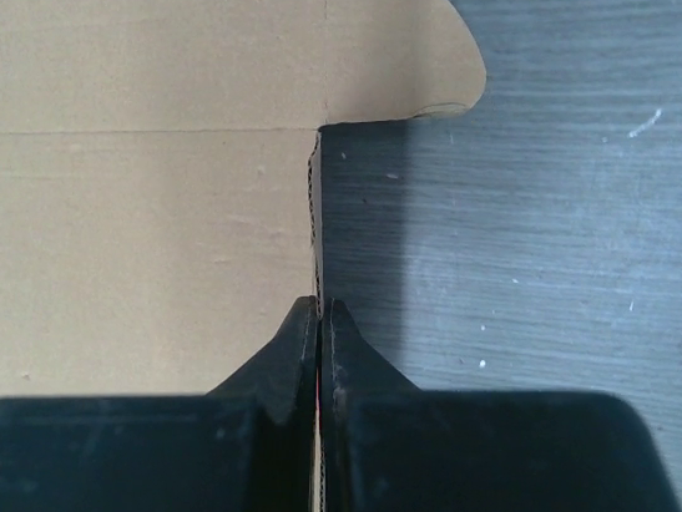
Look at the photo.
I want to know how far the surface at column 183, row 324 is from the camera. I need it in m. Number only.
0.233

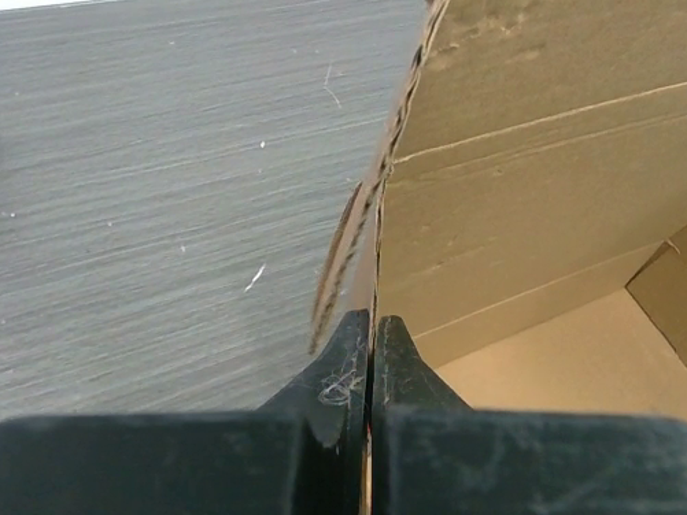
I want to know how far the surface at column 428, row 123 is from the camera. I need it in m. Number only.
0.127

